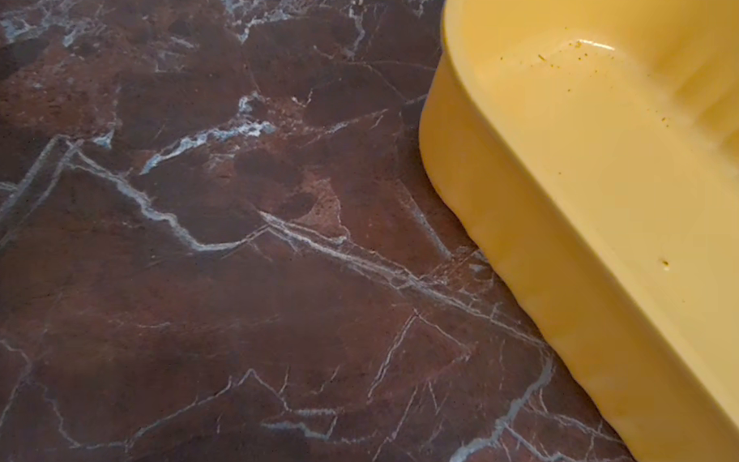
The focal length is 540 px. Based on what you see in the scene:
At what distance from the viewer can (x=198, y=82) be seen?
22.2 cm

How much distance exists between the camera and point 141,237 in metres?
0.190

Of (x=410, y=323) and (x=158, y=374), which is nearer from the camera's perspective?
(x=158, y=374)

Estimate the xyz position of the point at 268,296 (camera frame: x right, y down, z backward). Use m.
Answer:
(-0.037, 0.022, -0.193)

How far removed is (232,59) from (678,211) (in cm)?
20.6

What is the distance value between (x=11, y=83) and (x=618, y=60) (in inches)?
10.72

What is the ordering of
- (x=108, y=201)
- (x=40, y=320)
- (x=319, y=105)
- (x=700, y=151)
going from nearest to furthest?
1. (x=40, y=320)
2. (x=108, y=201)
3. (x=319, y=105)
4. (x=700, y=151)

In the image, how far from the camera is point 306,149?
0.728ft

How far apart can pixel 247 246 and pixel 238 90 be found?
0.067 m

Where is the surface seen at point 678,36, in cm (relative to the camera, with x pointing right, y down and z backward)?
(14.2, -8.5, -25.9)

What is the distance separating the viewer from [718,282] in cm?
24.0

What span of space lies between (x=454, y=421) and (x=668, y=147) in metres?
0.166

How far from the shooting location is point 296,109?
0.229m

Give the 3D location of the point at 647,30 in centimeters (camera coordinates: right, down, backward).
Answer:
(13.0, -8.9, -26.5)

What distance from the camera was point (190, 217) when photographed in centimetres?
19.7

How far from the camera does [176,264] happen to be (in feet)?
0.621

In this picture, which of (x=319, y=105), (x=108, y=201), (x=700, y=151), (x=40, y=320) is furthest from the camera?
(x=700, y=151)

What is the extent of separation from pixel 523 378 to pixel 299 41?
0.533 ft

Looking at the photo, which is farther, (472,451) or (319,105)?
(319,105)

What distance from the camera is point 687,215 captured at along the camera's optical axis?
25.0 cm

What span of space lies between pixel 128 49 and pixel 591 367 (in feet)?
0.689

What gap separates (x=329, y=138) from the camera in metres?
0.227

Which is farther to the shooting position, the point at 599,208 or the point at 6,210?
the point at 599,208
